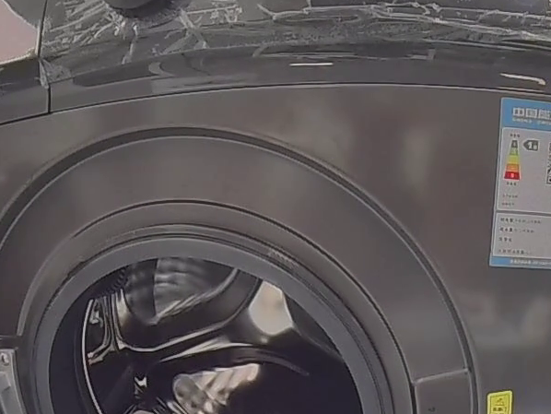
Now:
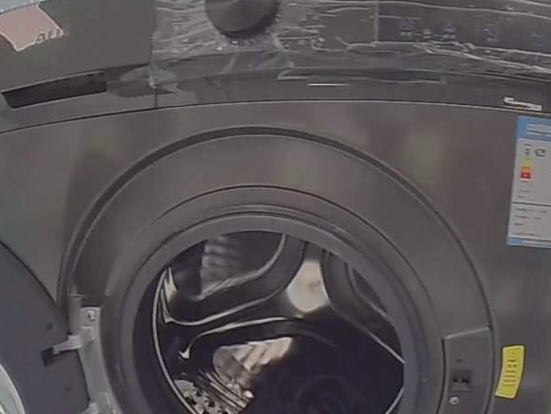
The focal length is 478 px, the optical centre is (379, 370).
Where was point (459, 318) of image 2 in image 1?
[429, 355]
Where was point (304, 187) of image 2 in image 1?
[231, 199]
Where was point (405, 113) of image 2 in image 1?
[352, 100]
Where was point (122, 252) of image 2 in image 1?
[32, 283]
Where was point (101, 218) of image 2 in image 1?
[6, 246]
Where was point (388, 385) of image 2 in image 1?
out of view
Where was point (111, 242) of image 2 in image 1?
[18, 274]
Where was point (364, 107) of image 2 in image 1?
[298, 94]
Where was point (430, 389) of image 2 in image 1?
out of view
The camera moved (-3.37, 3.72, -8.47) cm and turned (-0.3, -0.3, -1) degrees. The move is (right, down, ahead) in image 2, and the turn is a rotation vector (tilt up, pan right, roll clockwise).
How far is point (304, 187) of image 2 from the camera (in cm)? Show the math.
Same point in image 1: (231, 199)
Lens distortion: too large to triangulate
Estimated depth: about 39.5 cm
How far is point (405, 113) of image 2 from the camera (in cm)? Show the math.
Same point in image 1: (352, 100)
Lens distortion: too large to triangulate
Estimated depth: about 35.7 cm
